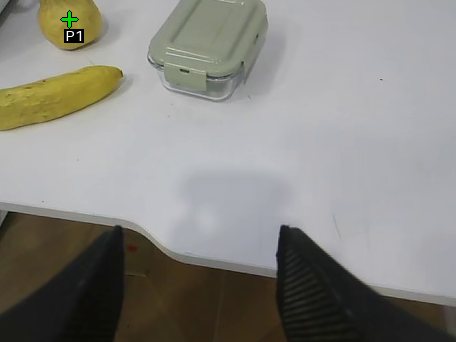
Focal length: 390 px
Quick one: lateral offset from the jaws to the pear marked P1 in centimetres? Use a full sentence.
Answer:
The horizontal offset in the image from the tool tip to the pear marked P1 is 14.3 cm to the left.
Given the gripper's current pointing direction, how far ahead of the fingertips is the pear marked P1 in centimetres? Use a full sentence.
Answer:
The gripper's remaining advance to be level with the pear marked P1 is 39.9 cm.
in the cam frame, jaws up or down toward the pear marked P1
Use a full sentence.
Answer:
In the camera picture, the jaws need to travel toward the pear marked P1 by going up.
